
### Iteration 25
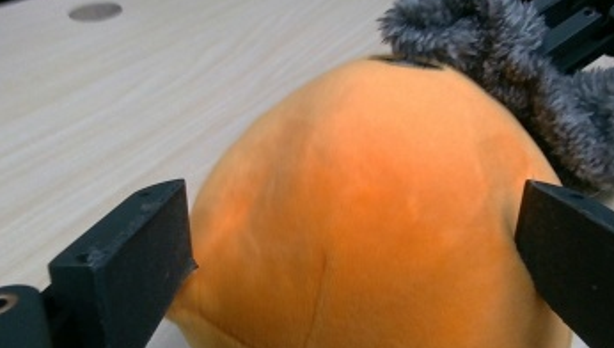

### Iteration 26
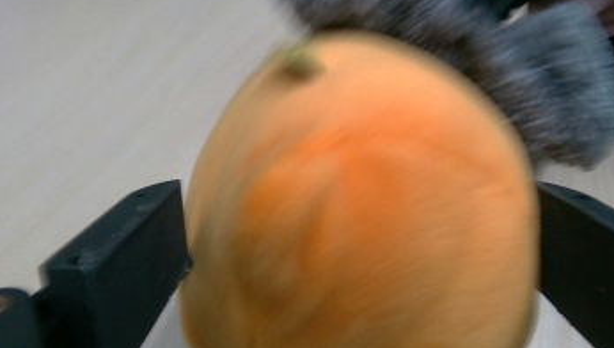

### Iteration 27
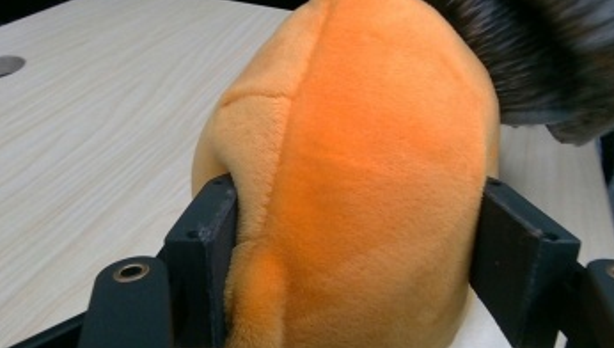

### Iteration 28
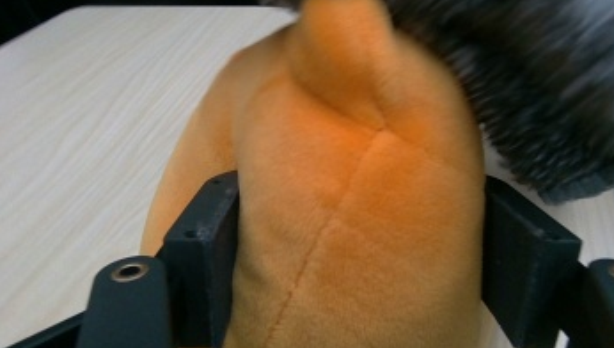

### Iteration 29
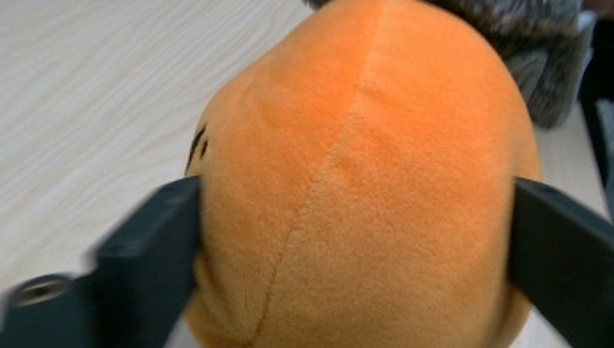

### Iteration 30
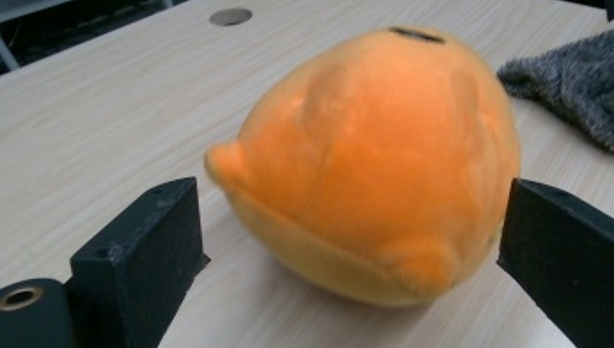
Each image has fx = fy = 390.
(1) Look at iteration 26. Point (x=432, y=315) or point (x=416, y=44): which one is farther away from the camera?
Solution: Point (x=416, y=44).
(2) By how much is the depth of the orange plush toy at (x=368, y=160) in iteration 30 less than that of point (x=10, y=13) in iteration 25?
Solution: 290mm.
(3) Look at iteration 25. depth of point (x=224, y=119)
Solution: 266mm.
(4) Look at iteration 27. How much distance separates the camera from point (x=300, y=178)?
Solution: 77mm.
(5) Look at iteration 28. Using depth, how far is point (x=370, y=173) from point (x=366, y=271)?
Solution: 17mm.
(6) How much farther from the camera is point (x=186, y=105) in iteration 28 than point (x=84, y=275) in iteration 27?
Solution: 109mm.
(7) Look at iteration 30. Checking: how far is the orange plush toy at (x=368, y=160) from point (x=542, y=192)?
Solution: 40mm.
